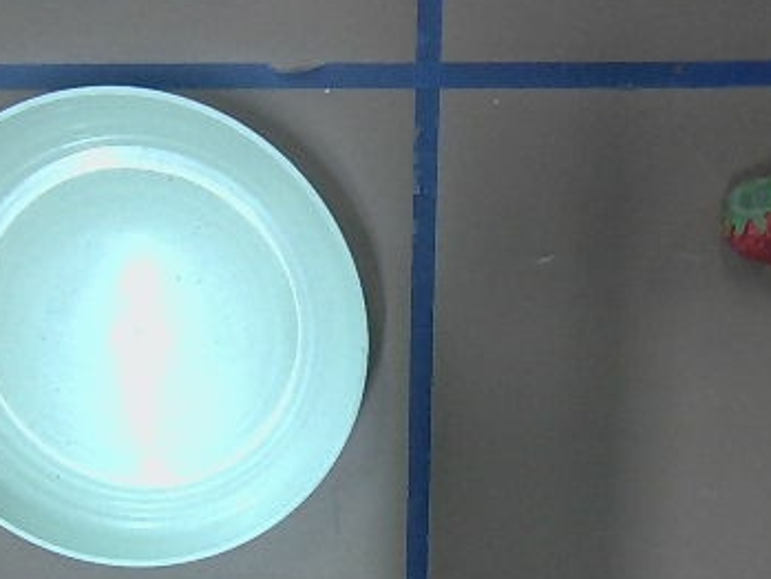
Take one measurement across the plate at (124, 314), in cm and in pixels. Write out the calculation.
Physical size ≈ 19.8 cm
Edge pixels: (124, 89), (124, 564)
Size in the image = 564 - 89 = 475 px
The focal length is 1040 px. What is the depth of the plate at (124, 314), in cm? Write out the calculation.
Distance from the camera = focal length × physical size / size in the image = 1040 × 19.8 / 475 = 43.4 cm
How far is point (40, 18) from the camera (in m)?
0.406
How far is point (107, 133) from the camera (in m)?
0.409
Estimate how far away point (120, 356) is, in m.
0.443
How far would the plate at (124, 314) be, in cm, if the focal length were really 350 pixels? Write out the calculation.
Distance from the camera = focal length × physical size / size in the image = 350 × 19.8 / 475 = 14.6 cm
